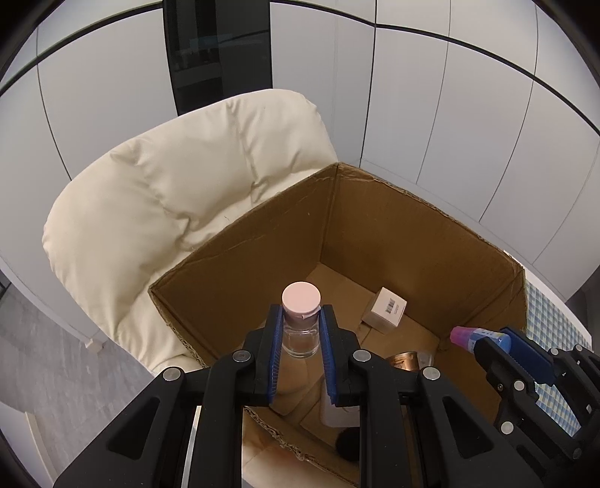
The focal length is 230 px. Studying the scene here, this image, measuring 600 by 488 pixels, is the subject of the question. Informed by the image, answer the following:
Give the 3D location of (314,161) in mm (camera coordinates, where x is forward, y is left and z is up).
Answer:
(399, -28, 171)

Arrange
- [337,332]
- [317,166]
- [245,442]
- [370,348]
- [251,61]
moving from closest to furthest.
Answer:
[337,332] < [245,442] < [370,348] < [317,166] < [251,61]

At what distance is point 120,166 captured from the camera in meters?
0.210

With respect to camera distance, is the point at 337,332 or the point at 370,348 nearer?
the point at 337,332

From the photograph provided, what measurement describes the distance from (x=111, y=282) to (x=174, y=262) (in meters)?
0.103

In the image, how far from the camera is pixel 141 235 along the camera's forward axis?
23.3 cm

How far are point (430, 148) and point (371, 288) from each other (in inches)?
44.49

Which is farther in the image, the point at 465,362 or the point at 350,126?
the point at 350,126

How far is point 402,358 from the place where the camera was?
0.281 m

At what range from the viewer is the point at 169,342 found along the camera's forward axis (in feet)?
0.775

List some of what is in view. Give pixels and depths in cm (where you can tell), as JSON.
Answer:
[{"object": "cream armchair", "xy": [179, 195], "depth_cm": 28.1}, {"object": "clear glass bottle", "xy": [300, 334]}]

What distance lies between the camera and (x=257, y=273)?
0.924 feet

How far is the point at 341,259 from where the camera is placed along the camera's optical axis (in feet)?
1.334

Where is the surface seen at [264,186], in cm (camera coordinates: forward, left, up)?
(39.2, 6.0, 12.1)

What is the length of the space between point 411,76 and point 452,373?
1.351 metres

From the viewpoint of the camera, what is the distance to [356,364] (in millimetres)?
74

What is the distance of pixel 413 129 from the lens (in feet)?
3.522

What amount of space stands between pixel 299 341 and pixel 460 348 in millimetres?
292
